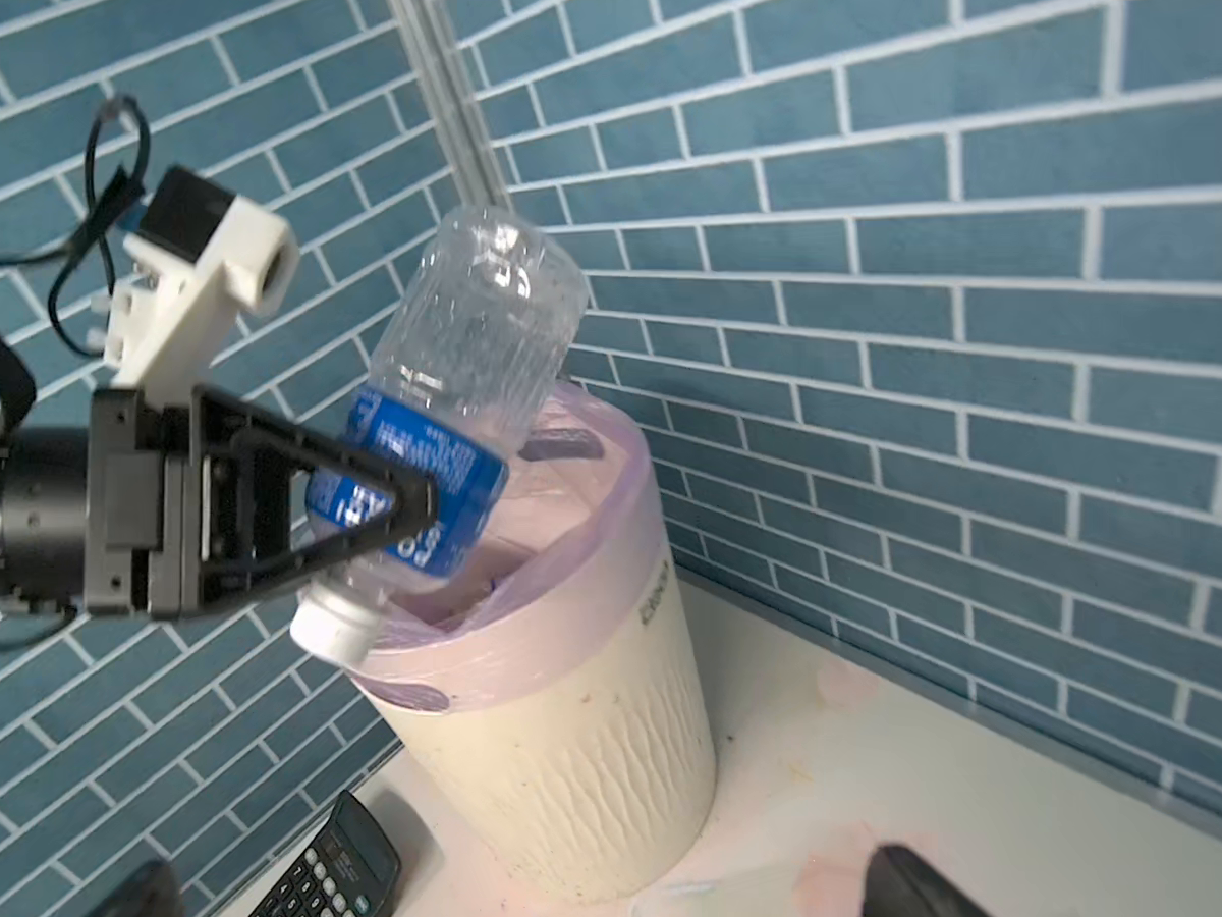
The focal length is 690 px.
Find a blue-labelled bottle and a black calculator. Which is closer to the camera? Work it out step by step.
Blue-labelled bottle: at (460, 412), depth: about 23.9 cm
Black calculator: at (325, 909), depth: about 60.9 cm
Compare the depths: 23.9 < 60.9
Answer: blue-labelled bottle
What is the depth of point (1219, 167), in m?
0.29
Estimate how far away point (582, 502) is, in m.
0.58
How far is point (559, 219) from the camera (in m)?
0.66
